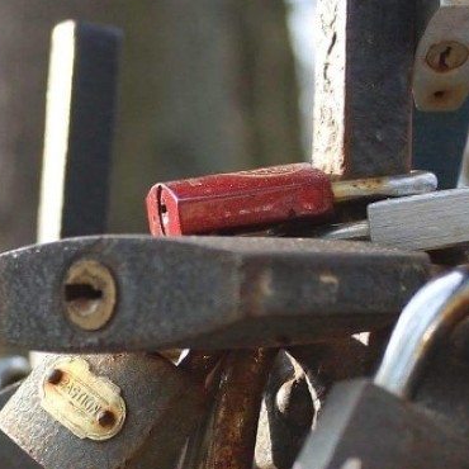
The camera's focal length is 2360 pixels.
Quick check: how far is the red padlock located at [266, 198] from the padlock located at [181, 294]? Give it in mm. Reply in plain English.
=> The distance separating the red padlock located at [266, 198] and the padlock located at [181, 294] is roughly 41 mm.
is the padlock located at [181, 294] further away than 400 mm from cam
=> No
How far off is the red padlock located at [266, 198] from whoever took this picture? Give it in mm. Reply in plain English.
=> From where the picture was taken, the red padlock located at [266, 198] is about 359 mm away.
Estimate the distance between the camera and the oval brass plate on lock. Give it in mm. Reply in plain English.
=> The picture puts the oval brass plate on lock at a depth of 367 mm.
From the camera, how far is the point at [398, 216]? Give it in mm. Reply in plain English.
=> From the viewpoint of this photo, the point at [398, 216] is 348 mm away.
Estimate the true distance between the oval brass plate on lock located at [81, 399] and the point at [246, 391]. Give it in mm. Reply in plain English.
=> In the real scene, the oval brass plate on lock located at [81, 399] and the point at [246, 391] are separated by 26 mm, point to point.
